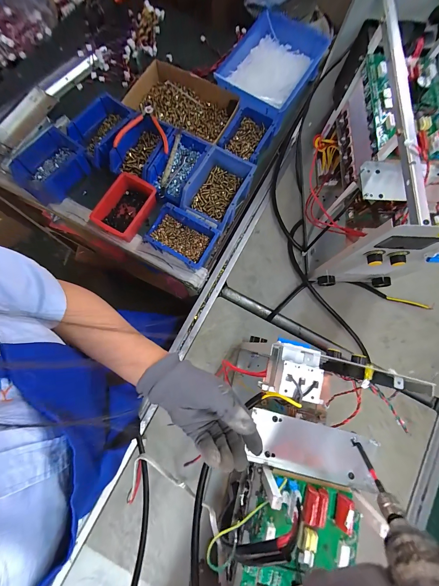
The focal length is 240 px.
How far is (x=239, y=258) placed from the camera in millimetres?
625

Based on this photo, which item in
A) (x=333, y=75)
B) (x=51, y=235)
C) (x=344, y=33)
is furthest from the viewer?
(x=51, y=235)

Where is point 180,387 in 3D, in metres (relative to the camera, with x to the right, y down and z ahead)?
(-0.046, 0.111, 0.280)

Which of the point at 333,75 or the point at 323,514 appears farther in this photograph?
the point at 333,75

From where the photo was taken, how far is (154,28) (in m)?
0.680

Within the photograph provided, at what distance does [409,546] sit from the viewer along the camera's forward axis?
16.6cm

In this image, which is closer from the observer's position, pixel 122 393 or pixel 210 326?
pixel 122 393

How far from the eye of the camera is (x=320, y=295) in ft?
1.990

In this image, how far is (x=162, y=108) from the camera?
0.648 metres

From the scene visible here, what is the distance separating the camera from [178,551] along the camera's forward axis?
0.502 metres

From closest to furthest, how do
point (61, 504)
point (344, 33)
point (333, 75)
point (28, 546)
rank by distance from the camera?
point (28, 546) → point (61, 504) → point (344, 33) → point (333, 75)

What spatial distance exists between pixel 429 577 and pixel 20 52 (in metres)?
1.187

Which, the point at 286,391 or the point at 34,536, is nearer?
the point at 34,536

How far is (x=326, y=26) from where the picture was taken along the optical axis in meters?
1.037

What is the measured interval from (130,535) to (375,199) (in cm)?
81.0

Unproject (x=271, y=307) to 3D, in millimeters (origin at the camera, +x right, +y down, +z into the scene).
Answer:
(132, 37, 610)

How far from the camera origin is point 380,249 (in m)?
0.394

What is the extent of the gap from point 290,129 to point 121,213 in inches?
19.96

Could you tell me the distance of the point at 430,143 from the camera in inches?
15.46

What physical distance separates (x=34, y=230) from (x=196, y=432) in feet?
3.657

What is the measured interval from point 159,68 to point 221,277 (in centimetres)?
55.7

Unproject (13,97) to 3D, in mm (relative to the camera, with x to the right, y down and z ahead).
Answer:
(-600, -567, 695)

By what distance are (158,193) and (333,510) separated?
65.3 cm
